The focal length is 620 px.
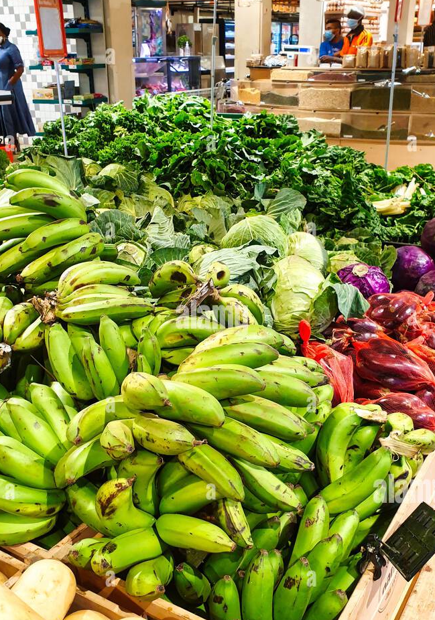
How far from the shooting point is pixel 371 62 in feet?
20.7

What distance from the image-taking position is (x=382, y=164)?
19.6 feet

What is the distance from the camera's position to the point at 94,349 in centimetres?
140

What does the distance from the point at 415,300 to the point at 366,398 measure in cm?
60

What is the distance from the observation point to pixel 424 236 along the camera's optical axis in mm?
3360

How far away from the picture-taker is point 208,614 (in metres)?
1.25

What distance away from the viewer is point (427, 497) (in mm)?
1661

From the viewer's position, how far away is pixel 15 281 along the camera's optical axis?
1.87 m

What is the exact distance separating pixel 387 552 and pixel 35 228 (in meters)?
1.28

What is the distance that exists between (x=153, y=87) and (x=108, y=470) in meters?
12.9

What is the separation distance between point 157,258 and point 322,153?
2.11 meters

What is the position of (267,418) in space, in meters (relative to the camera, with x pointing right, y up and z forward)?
(0.10, -0.22, 1.27)

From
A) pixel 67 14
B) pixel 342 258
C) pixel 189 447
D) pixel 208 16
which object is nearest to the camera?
pixel 189 447

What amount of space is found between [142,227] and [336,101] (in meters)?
4.22

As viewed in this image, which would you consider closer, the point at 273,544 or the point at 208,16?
the point at 273,544

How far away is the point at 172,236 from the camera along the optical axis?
7.82ft

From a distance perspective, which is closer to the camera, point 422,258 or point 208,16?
point 422,258

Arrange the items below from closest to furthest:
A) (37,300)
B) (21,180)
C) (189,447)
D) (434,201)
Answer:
(189,447)
(37,300)
(21,180)
(434,201)

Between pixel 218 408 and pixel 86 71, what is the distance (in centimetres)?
902

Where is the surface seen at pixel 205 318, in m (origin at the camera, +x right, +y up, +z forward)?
(-0.03, -0.02, 1.51)

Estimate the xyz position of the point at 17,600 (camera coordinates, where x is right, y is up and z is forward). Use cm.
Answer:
(-31, -46, 95)

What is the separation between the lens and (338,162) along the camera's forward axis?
3.84 m
